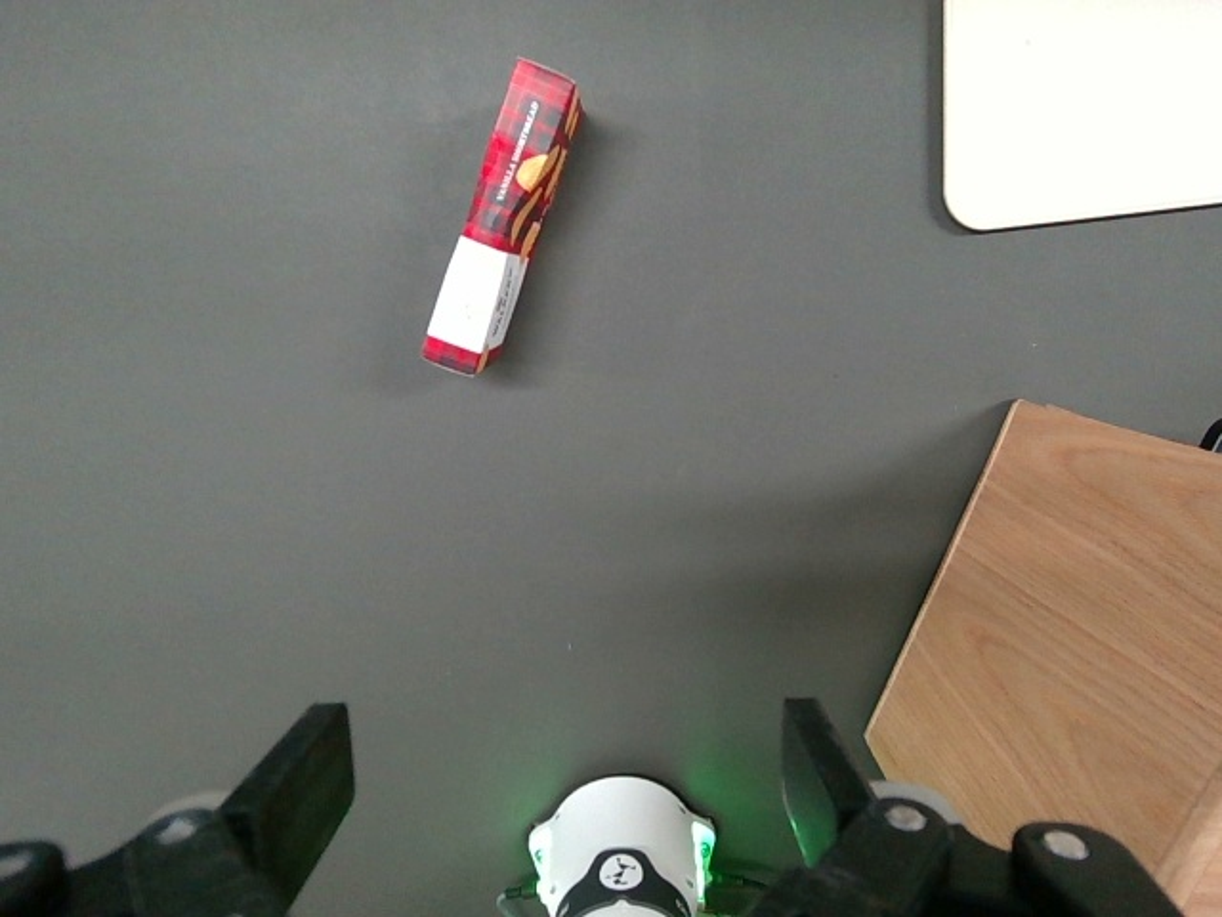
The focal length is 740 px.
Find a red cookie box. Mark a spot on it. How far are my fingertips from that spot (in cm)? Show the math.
Where the fingertips would meet: at (561, 705), depth ≈ 16.3 cm
Red cookie box: at (503, 216), depth ≈ 50.9 cm
Forward = object depth - fingertip depth = 50.9 - 16.3 = 34.6 cm
Right of the fingertips ≈ -6.6 cm
Down from the fingertips ≈ -22.6 cm
Straight-line distance = √(forward² + right² + down²) = √(34.6² + (-6.6)² + (-22.6)²) = 41.9 cm
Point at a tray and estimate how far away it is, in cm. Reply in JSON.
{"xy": [1070, 113], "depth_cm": 57.7}
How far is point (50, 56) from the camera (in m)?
0.566
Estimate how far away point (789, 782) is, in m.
0.141
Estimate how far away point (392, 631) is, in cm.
69.7
